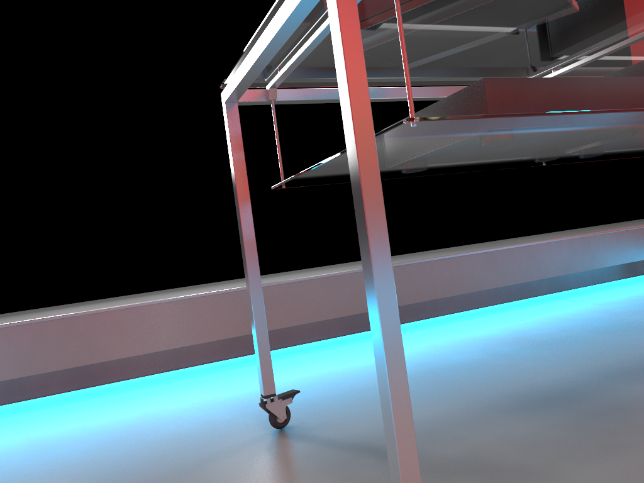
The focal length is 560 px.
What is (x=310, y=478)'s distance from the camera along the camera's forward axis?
0.85 m

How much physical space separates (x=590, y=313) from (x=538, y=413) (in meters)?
1.05

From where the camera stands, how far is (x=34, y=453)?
3.80 ft

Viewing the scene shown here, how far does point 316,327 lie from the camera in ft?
6.85

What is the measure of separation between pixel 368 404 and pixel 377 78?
27.3 inches

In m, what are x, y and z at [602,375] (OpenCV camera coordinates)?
(0.59, 0.28, 1.17)

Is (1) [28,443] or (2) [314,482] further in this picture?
(1) [28,443]

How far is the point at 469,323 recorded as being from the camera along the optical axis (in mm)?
2024

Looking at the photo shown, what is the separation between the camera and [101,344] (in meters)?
1.62

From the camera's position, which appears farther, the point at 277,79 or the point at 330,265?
the point at 330,265

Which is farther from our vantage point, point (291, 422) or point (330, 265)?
point (330, 265)

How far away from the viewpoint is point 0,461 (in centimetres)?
113

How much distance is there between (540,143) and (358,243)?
188 centimetres

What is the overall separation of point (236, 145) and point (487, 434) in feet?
2.27

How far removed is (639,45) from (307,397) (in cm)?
107

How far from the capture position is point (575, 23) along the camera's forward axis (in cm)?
101

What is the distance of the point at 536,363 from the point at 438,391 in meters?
0.29

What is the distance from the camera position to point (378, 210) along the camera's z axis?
0.60 meters

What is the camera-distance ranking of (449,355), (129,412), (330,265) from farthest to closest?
(330,265)
(449,355)
(129,412)

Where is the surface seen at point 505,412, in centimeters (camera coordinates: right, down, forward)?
(34, 31, 102)

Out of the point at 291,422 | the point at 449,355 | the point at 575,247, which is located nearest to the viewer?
the point at 291,422

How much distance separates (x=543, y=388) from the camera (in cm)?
114

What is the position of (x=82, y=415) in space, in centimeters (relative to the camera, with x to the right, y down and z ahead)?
(-62, 45, 143)
